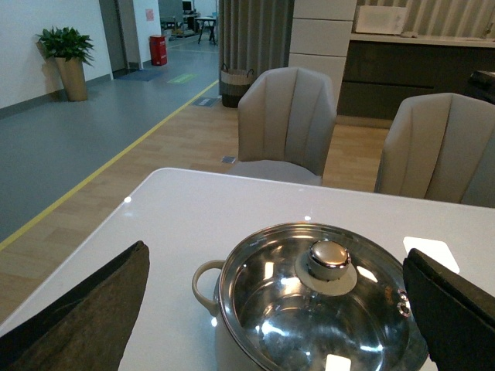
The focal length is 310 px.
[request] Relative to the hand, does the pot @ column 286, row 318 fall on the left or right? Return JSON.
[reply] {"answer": "right"}
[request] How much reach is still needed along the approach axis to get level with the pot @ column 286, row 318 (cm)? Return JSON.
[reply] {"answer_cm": 19.9}
